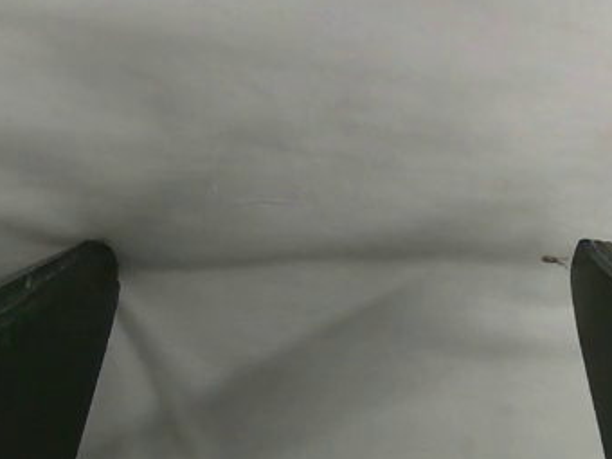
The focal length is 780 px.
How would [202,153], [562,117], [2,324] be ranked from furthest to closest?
[562,117]
[202,153]
[2,324]

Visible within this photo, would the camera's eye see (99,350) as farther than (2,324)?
Yes

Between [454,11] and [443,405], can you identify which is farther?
[443,405]

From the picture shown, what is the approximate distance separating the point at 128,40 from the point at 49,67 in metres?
0.013

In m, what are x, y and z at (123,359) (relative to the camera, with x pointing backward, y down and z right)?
(-0.152, 0.024, -0.034)

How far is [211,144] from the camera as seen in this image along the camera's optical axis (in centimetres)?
13.9

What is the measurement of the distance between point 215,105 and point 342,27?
26 millimetres

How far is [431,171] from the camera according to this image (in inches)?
6.08

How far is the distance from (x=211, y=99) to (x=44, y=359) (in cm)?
4.9

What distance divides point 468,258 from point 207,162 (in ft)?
0.201

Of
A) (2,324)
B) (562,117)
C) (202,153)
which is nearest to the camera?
(2,324)

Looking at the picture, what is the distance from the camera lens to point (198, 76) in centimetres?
13.1

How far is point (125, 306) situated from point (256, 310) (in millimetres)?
25

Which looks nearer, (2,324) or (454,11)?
(2,324)

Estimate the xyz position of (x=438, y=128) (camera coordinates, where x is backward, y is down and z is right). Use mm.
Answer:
(-151, -20, 26)

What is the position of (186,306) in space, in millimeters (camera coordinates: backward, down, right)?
(-152, 14, -22)

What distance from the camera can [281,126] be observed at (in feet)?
0.462

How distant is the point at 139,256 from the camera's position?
0.147 m

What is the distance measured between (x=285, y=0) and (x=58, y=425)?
7.7cm

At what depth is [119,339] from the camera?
151 millimetres

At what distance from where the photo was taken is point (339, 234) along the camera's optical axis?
15.5 cm

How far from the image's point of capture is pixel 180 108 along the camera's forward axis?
5.26 inches

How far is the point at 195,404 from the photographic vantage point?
16.0cm
